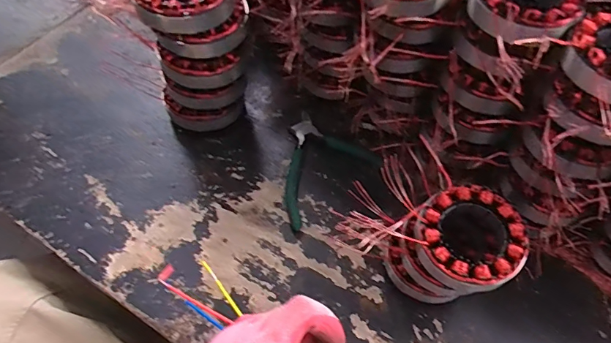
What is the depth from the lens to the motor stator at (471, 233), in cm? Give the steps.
Edges: (414, 244), (529, 244)
True size across the line of sight ≈ 9.5 cm
Size in the image = 529 − 414 = 115 px
Focal length ≈ 420 px
Depth = focal length × true size ÷ size in the image = 420 × 9.5 ÷ 115 = 34.7 cm
